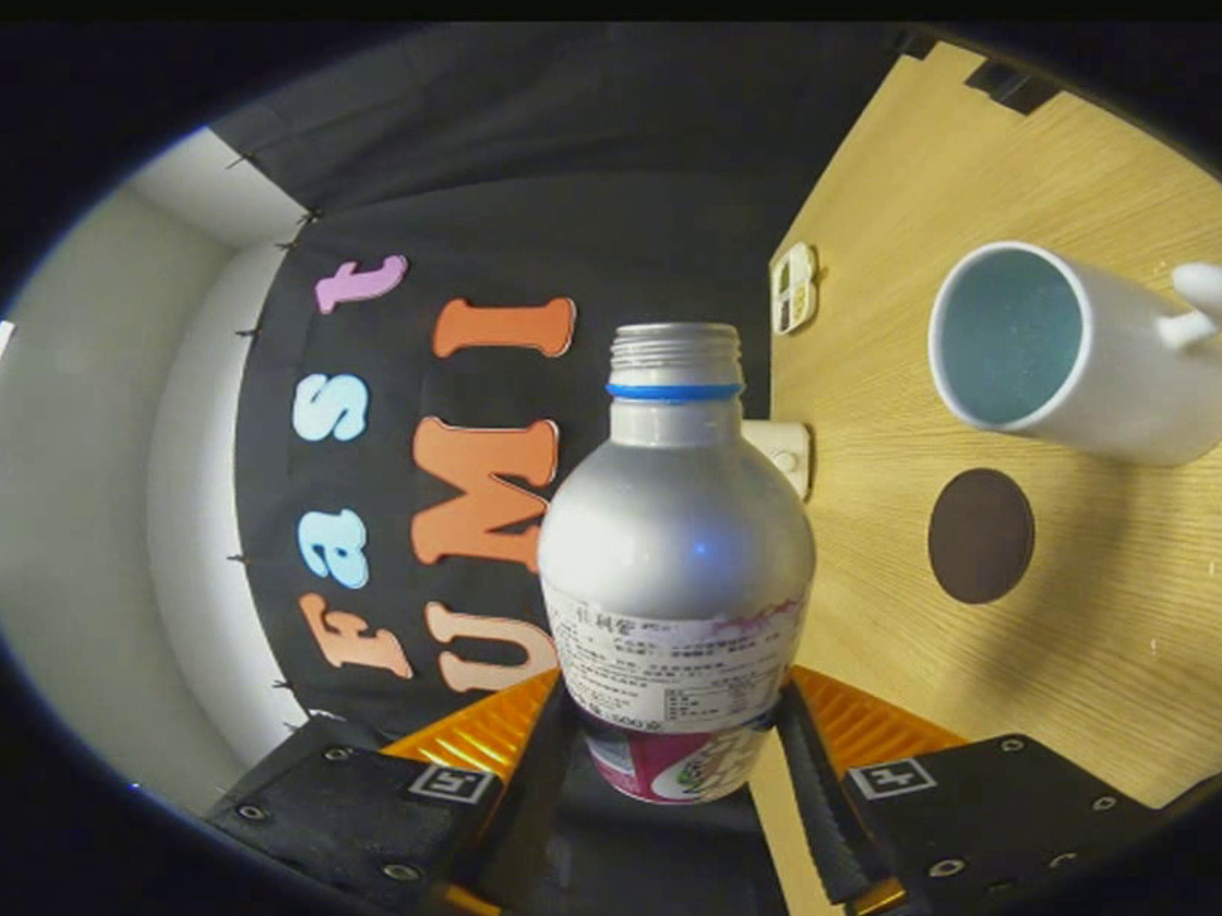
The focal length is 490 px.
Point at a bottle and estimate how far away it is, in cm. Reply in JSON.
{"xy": [676, 535], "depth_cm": 8.6}
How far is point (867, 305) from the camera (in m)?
0.341
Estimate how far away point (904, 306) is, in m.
0.281
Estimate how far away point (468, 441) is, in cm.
79.7
